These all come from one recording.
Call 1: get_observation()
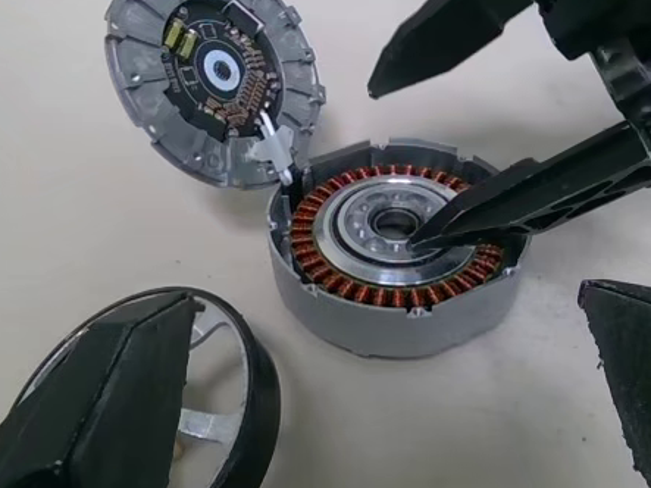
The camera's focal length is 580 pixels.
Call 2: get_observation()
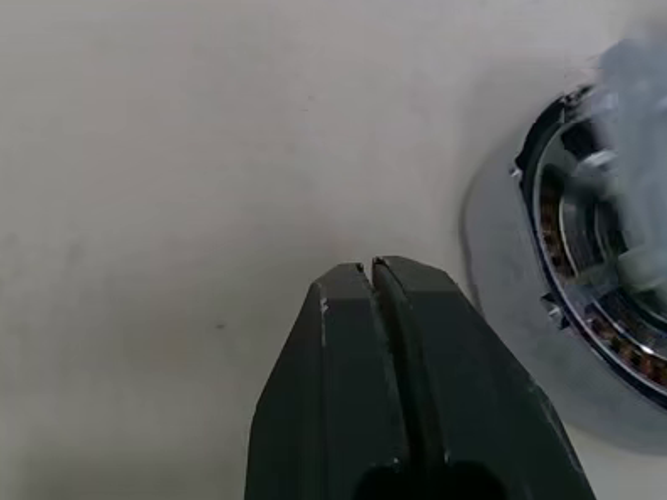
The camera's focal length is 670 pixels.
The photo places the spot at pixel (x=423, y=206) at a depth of 172 mm.
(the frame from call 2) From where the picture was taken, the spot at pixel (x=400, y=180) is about 172 mm away.
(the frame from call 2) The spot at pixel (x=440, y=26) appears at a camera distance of 200 mm.
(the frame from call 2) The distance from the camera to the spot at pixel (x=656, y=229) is 123 mm.
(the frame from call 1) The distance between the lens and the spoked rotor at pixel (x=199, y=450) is 170 mm.
